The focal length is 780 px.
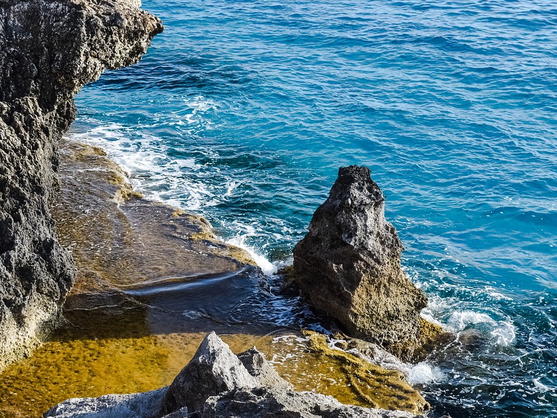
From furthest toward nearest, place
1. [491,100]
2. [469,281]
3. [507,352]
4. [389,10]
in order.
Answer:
[389,10]
[491,100]
[469,281]
[507,352]

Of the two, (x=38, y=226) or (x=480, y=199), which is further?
(x=480, y=199)

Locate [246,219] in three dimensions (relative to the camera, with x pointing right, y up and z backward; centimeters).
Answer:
(-73, -23, -1773)

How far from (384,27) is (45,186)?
2059cm

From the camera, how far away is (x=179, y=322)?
12.9m

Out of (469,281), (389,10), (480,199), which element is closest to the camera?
(469,281)

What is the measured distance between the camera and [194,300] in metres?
13.6

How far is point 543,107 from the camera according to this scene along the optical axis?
2351 cm

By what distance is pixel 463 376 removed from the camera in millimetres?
12692

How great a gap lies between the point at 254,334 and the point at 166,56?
1750 cm

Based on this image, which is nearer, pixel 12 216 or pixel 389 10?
pixel 12 216

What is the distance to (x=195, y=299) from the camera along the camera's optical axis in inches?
536

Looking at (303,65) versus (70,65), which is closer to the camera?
(70,65)

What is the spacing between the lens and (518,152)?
21.2 m

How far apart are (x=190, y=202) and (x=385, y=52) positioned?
41.3 ft

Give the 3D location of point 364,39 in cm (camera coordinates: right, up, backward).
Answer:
(320, 628, -2881)

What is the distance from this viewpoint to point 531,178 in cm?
2005

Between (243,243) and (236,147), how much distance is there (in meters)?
5.76

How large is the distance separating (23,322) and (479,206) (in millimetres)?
11739

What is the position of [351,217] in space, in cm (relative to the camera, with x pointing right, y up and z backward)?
(122, -15, -1306)

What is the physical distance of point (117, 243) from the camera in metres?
15.1

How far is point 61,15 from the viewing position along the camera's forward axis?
441 inches

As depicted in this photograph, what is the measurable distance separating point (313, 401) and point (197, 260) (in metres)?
8.15
